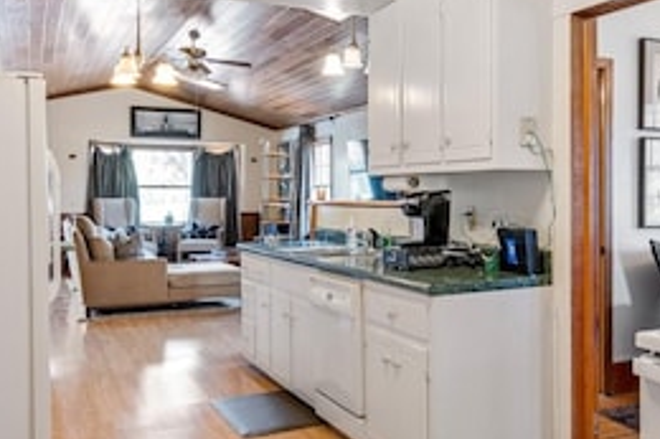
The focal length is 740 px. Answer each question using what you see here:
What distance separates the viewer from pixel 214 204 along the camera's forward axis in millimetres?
12382

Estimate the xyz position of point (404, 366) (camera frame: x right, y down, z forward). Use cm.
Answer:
(31, 58, 296)

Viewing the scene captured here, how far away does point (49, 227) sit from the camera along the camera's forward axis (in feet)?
10.7

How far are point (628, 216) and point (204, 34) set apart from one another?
460 centimetres

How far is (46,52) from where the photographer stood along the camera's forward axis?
27.3ft

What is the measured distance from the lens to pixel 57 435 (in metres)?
3.95

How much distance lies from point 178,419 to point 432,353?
1851 mm

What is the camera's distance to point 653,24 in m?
4.09

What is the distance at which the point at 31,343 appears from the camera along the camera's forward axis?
315 cm

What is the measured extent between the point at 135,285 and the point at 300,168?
444cm

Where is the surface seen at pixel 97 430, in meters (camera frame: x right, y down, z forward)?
(-1.14, 1.05, 4.00)

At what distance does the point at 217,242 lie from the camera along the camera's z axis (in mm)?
11950

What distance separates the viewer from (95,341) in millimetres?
6278

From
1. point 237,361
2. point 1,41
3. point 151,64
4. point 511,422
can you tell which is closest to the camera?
point 511,422

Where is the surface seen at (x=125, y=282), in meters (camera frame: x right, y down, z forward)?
(-1.90, 0.59, 7.47)

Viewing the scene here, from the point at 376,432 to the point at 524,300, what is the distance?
2.86 ft

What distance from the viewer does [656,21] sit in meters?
4.10

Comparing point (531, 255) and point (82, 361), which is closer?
point (531, 255)

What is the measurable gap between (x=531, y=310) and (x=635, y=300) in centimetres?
154

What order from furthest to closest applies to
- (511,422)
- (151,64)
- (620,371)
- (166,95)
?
(166,95), (151,64), (620,371), (511,422)

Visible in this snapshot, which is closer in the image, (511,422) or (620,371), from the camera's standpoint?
(511,422)

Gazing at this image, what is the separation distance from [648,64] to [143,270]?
5.19 meters

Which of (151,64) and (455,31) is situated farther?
(151,64)
